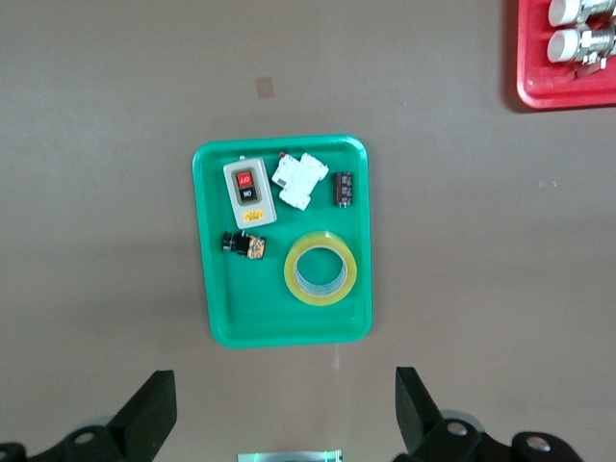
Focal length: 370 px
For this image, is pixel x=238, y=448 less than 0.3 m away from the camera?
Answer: nope
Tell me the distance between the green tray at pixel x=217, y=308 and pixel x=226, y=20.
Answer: 0.441 m
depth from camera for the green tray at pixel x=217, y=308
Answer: 0.607 m
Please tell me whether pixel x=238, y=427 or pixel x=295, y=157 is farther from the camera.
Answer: pixel x=238, y=427
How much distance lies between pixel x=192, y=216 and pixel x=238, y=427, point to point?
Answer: 0.398 m
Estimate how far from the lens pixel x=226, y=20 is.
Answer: 0.546 m
